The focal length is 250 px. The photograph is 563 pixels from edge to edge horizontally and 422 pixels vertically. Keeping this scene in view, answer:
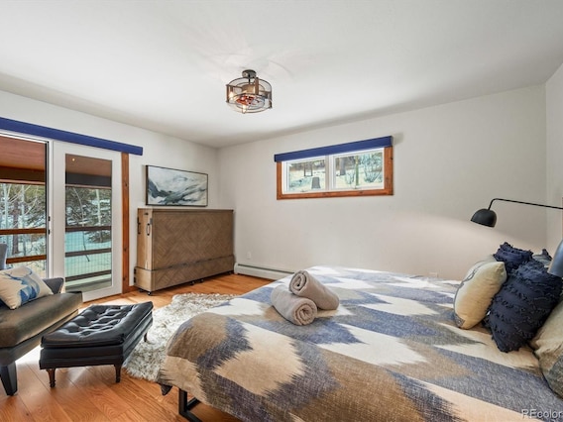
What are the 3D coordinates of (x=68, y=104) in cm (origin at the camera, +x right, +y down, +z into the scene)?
(-255, -128, 283)

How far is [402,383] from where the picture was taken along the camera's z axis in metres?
0.89

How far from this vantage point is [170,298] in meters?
3.27

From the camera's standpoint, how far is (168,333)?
7.50ft

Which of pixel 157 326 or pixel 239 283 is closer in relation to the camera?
pixel 157 326

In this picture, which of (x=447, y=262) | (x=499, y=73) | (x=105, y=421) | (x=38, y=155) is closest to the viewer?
(x=105, y=421)

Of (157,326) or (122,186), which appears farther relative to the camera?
(122,186)

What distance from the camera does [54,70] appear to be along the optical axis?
212 cm

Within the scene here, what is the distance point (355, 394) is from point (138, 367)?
1.71 metres

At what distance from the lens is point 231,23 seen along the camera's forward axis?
1.64 m

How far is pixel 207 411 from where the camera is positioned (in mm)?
1465

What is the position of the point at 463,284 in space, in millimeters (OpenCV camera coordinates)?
(1043, 426, 1491)

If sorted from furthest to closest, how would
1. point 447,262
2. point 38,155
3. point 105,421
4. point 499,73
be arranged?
point 38,155 → point 447,262 → point 499,73 → point 105,421

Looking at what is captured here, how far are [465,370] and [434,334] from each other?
11.5 inches

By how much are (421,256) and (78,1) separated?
390cm

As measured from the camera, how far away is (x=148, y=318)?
2.01 metres

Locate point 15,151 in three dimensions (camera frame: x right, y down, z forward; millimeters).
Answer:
(-4065, -915, 3553)

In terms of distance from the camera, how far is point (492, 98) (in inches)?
111

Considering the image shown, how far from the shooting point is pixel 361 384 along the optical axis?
92 cm

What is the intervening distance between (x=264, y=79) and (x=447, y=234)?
2.72m

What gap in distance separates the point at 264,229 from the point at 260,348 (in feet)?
10.9

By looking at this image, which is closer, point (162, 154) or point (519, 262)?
point (519, 262)

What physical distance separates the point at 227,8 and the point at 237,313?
73.1 inches
